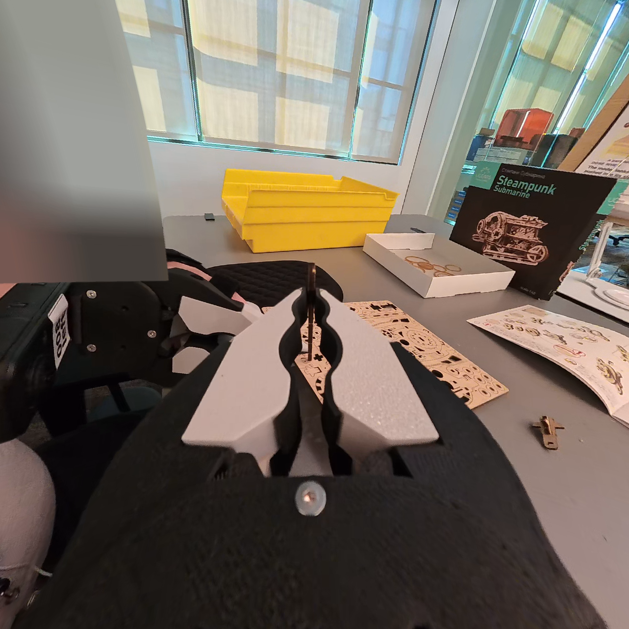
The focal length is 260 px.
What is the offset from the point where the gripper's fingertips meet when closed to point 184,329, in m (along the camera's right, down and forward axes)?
(-0.096, 0.025, 0.044)

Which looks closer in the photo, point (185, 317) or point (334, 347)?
point (334, 347)

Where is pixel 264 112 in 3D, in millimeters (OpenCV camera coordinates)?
(-459, -1846, 2408)

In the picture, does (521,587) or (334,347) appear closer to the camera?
(521,587)

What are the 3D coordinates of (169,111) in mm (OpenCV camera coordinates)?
(-1172, -1641, 2133)

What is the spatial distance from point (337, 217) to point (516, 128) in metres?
4.109

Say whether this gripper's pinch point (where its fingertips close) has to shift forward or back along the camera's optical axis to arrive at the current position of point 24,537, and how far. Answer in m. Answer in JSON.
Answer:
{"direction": "forward", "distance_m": 0.020}

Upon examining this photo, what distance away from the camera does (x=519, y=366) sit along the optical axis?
27.4 centimetres

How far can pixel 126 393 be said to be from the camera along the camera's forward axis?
3.247 ft

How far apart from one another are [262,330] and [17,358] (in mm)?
103

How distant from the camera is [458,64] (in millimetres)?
2631

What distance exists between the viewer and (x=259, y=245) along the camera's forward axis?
0.441m

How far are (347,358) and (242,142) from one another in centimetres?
294.5

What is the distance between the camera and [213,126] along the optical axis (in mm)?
2310

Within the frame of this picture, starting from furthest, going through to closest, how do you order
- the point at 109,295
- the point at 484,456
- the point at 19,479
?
the point at 19,479
the point at 109,295
the point at 484,456

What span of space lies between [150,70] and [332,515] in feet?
9.663

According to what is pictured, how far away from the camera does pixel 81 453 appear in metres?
0.280

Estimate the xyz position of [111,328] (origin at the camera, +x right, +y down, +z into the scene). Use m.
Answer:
(-0.136, 0.010, 0.177)

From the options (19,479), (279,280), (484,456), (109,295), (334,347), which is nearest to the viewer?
(484,456)

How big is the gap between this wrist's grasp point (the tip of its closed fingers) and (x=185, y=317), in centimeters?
9.5

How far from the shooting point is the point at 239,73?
2200 mm

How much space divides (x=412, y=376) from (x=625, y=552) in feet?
0.643

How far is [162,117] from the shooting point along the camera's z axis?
6.999 feet

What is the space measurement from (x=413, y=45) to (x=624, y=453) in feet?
12.526

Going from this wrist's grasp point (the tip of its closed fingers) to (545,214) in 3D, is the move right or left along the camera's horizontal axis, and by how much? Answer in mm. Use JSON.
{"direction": "right", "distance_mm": 337}

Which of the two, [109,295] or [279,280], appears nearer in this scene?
[109,295]

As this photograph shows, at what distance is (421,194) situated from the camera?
10.685ft
